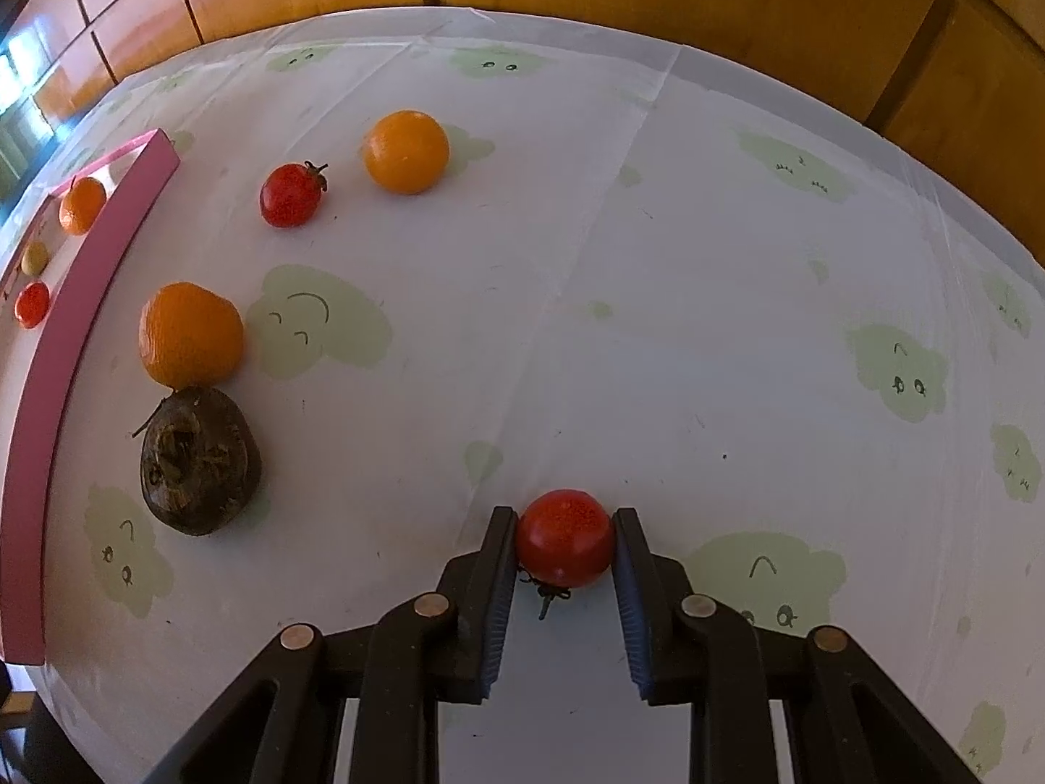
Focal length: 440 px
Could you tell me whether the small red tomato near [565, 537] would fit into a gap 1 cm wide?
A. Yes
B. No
B

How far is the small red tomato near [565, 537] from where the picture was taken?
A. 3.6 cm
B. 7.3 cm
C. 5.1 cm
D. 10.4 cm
D

